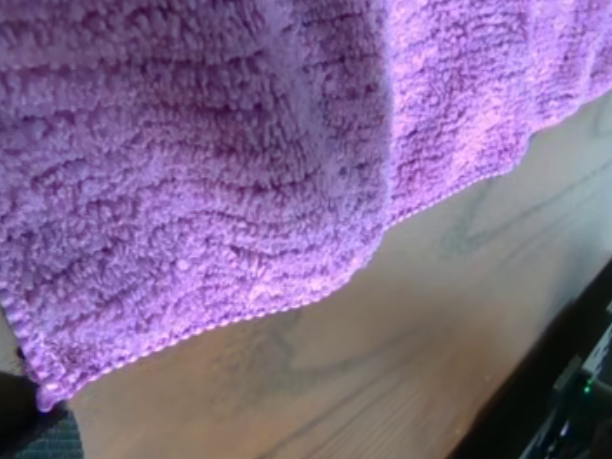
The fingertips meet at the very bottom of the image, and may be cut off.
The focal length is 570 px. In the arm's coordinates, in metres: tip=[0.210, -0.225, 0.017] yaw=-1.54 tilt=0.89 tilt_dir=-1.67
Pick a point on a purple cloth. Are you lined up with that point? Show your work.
Purple cloth: pixel (207, 96)
Where the gripper would land if lowered straight down: (190, 352)
Gap right in the image ≈ 0.003 m
Gap up in the image ≈ 0.053 m
Image right, in the arm's axes = (cos(yaw), sin(yaw)) = (cos(-1.54), sin(-1.54)) = (0.031, -1.000)
Image up, in the arm's axes = (-sin(yaw), cos(yaw)) = (1.000, 0.031)
Move = gap right × image right + gap up × image up = 0.003 × (0.031, -1.000) + 0.053 × (1.000, 0.031) = (0.053, -0.001) m
Target = tip + move = (0.210, -0.225) + (0.053, -0.001) = (0.263, -0.226) m
Length of the move = √(0.053² + (-0.001)²) = 0.053 m
Lined up (within 0.02 m)? 0.053 ≥ 0.02, so no
